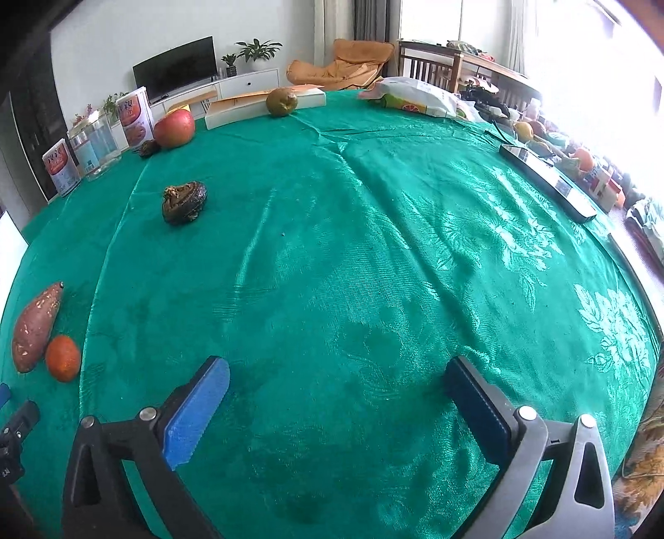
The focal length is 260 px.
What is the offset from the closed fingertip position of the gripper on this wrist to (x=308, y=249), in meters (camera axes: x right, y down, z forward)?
(-0.017, -0.058, 0.025)

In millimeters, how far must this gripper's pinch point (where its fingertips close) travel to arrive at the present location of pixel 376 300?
35

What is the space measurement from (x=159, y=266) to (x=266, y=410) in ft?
0.416

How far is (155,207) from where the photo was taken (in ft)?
0.636

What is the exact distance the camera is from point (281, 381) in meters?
0.108

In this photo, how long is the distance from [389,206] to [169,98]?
2785mm

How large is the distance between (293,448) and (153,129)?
427 mm

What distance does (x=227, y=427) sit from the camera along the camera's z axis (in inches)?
3.69

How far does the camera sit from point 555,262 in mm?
150

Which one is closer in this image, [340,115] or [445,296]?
[445,296]

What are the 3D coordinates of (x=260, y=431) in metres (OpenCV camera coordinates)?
(-0.033, 0.063, 0.094)

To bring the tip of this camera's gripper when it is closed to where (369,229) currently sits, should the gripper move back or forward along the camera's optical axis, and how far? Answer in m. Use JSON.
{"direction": "forward", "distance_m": 0.036}

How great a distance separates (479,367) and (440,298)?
0.044 m

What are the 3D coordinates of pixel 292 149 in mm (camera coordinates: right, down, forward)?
(-46, -146, 244)

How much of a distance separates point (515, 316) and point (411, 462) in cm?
10.1

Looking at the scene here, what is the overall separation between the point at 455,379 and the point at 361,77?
1.862m

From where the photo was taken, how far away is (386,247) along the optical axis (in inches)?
6.09

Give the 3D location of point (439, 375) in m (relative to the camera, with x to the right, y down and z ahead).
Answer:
(0.049, 0.043, 0.108)

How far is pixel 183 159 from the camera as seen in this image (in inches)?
10.11

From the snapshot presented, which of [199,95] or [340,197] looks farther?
[199,95]

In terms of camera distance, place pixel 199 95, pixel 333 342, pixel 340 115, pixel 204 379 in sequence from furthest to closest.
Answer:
1. pixel 199 95
2. pixel 340 115
3. pixel 333 342
4. pixel 204 379

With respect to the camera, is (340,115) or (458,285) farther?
(340,115)

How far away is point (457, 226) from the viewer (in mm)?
169

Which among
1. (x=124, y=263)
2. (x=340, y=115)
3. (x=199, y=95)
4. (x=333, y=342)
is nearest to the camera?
(x=333, y=342)

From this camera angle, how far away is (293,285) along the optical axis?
0.456 ft

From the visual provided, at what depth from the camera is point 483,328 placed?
0.120 meters

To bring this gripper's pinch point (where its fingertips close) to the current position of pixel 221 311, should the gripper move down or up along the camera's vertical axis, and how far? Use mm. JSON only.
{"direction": "up", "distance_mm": 22}
